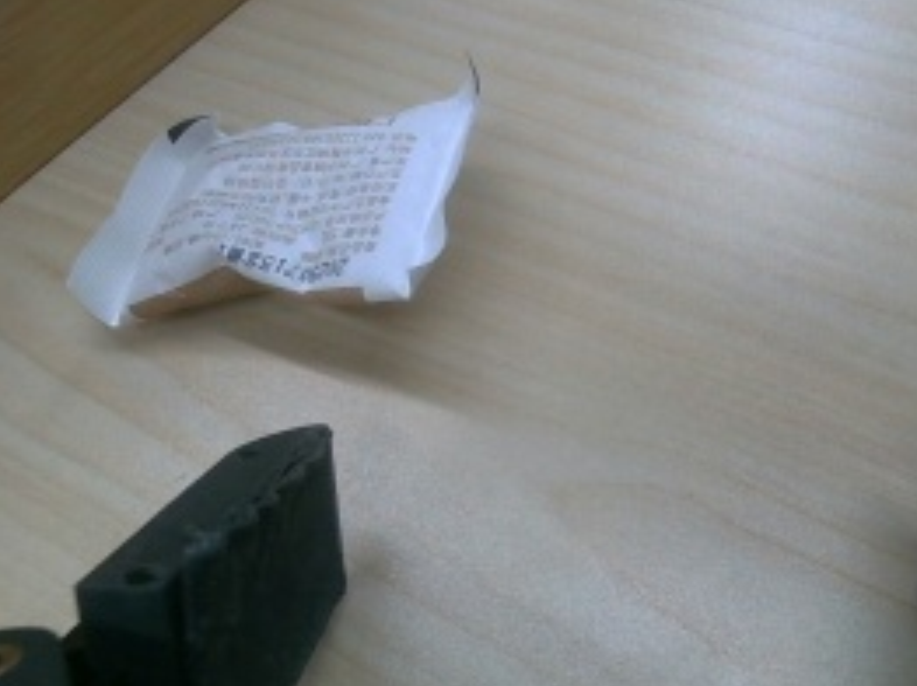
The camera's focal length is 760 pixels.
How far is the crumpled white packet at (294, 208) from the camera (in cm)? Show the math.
True size ~ 6.1 cm
Endpoints: (83, 252), (456, 176)
Size in the image = sqrt((456 - 83)**2 + (252 - 176)**2) = 381 px
Depth = focal length * true size / size in the image = 760 * 6.1 / 381 = 12.2 cm
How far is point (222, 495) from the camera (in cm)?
7.2
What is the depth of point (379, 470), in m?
0.11
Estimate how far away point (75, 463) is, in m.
0.11
